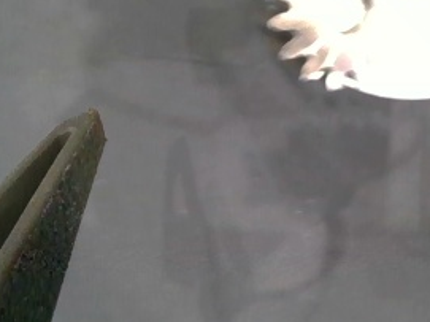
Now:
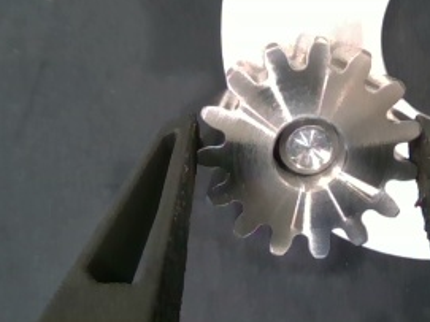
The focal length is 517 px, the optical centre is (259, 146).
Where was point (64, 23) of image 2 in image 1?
out of view
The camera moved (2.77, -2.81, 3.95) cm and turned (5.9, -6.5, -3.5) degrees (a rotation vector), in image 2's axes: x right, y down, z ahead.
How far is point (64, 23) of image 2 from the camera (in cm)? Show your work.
Match in image 1: out of view, so can't triangulate
Estimated depth ≈ 14.5 cm
